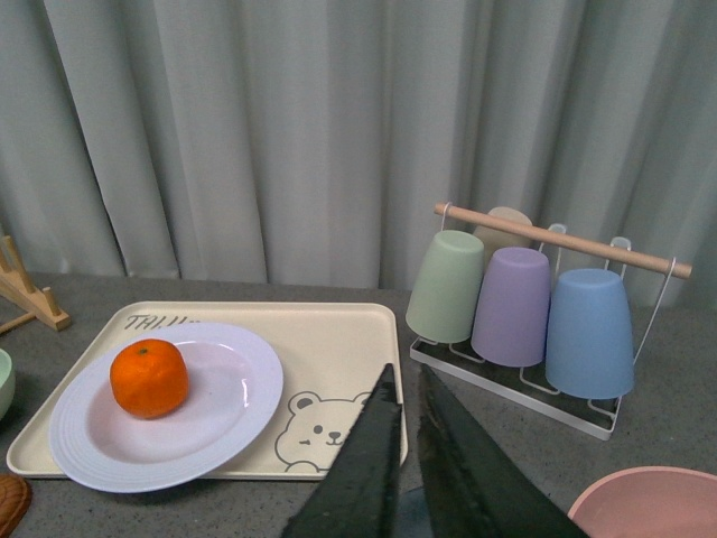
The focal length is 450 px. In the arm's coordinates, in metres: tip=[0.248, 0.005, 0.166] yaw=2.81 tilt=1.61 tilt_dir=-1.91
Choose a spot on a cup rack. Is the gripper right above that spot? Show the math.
Cup rack: pixel (527, 387)
Where the gripper would land: below the picture
Offset right in the picture ≈ 0.172 m
Offset up in the picture ≈ 0.295 m
Picture right, in the arm's axes = (cos(yaw), sin(yaw)) = (cos(2.81), sin(2.81)) = (-0.946, 0.326)
Picture up, in the arm's axes = (-sin(yaw), cos(yaw)) = (-0.326, -0.946)
Move = offset right · picture right + offset up · picture up = 0.172 · (-0.946, 0.326) + 0.295 · (-0.326, -0.946) = (-0.259, -0.223) m
Goal = tip + move = (0.248, 0.005) + (-0.259, -0.223) = (-0.011, -0.218) m
Distance to move = √((-0.259)² + (-0.223)²) = 0.342 m
Lined up (within 0.02 m)? 0.342 ≥ 0.02, so no
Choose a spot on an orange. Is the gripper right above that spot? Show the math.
Orange: pixel (148, 372)
Where the gripper would land: below the picture
Offset right in the picture ≈ -0.213 m
Offset up in the picture ≈ 0.252 m
Picture right, in the arm's axes = (cos(yaw), sin(yaw)) = (cos(2.81), sin(2.81)) = (-0.946, 0.326)
Picture up, in the arm's axes = (-sin(yaw), cos(yaw)) = (-0.326, -0.946)
Move = offset right · picture right + offset up · picture up = -0.213 · (-0.946, 0.326) + 0.252 · (-0.326, -0.946) = (0.119, -0.308) m
Goal = tip + move = (0.248, 0.005) + (0.119, -0.308) = (0.367, -0.303) m
Distance to move = √(0.119² + (-0.308)²) = 0.330 m
Lined up (within 0.02 m)? 0.330 ≥ 0.02, so no
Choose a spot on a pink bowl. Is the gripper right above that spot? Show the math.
Pink bowl: pixel (641, 501)
Where the gripper would land: below the picture
Offset right in the picture ≈ 0.184 m
Offset up in the picture ≈ 0.119 m
Picture right, in the arm's axes = (cos(yaw), sin(yaw)) = (cos(2.81), sin(2.81)) = (-0.946, 0.326)
Picture up, in the arm's axes = (-sin(yaw), cos(yaw)) = (-0.326, -0.946)
Move = offset right · picture right + offset up · picture up = 0.184 · (-0.946, 0.326) + 0.119 · (-0.326, -0.946) = (-0.213, -0.053) m
Goal = tip + move = (0.248, 0.005) + (-0.213, -0.053) = (0.035, -0.048) m
Distance to move = √((-0.213)² + (-0.053)²) = 0.219 m
Lined up (within 0.02 m)? 0.219 ≥ 0.02, so no
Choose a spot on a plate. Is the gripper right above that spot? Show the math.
Plate: pixel (110, 451)
Where the gripper would land: below the picture
Offset right in the picture ≈ -0.237 m
Offset up in the picture ≈ 0.199 m
Picture right, in the arm's axes = (cos(yaw), sin(yaw)) = (cos(2.81), sin(2.81)) = (-0.946, 0.326)
Picture up, in the arm's axes = (-sin(yaw), cos(yaw)) = (-0.326, -0.946)
Move = offset right · picture right + offset up · picture up = -0.237 · (-0.946, 0.326) + 0.199 · (-0.326, -0.946) = (0.159, -0.266) m
Goal = tip + move = (0.248, 0.005) + (0.159, -0.266) = (0.407, -0.261) m
Distance to move = √(0.159² + (-0.266)²) = 0.310 m
Lined up (within 0.02 m)? 0.310 ≥ 0.02, so no
